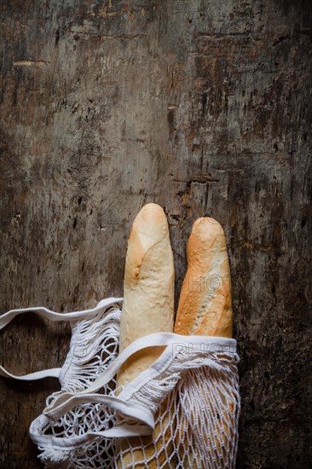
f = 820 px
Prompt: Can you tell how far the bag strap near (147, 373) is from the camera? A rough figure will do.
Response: About 966 millimeters

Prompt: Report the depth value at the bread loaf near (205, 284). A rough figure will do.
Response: About 992 millimeters

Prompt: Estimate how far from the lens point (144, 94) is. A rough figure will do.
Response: About 1060 millimeters

